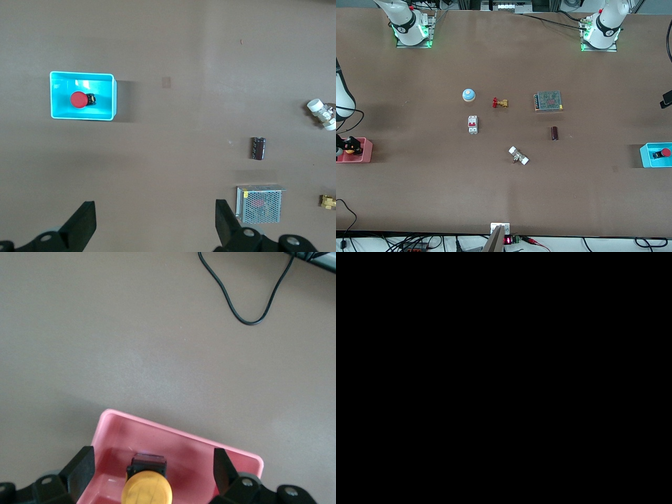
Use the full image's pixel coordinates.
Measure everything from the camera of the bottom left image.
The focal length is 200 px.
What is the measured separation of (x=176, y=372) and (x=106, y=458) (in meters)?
0.13

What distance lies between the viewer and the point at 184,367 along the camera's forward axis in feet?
0.82

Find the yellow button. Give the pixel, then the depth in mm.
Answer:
(146, 494), 151 mm

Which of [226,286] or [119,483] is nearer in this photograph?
[119,483]

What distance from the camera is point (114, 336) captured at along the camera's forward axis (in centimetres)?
24.9

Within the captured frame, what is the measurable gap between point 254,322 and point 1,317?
312mm

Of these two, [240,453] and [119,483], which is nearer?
[240,453]

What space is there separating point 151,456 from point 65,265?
0.26m

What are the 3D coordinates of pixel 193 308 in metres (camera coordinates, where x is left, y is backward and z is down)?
(-0.030, -0.262, -0.091)

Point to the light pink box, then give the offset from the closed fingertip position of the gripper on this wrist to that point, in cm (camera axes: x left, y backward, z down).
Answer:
(178, 443), offset (-2.2, -7.2, 1.6)

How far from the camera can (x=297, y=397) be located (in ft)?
0.85

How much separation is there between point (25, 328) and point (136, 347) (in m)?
0.13

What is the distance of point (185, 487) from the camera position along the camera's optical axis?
231 millimetres

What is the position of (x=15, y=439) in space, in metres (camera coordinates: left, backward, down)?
(0.172, -0.224, 0.068)

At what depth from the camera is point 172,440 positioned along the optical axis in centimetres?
23.6

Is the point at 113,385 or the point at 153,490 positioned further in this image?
the point at 113,385

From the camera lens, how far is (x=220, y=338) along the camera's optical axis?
0.851 ft

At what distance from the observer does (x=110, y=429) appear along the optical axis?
7.96 inches

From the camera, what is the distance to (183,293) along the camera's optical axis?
26.3cm
